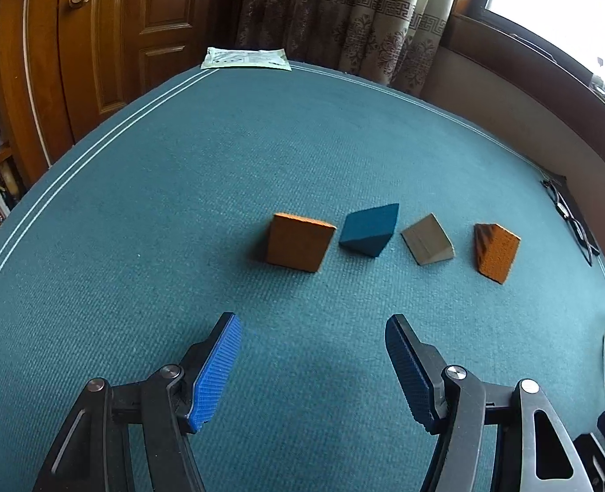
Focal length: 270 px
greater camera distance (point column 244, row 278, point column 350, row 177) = point column 350, row 177
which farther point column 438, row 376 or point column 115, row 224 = point column 115, row 224
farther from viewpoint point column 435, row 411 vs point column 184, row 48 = point column 184, row 48
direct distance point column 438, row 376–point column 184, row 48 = 105 centimeters
